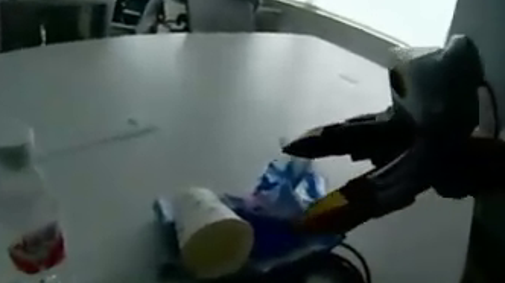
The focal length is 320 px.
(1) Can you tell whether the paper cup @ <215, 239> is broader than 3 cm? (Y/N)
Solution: Y
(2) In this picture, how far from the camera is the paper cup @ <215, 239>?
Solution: 0.292 m
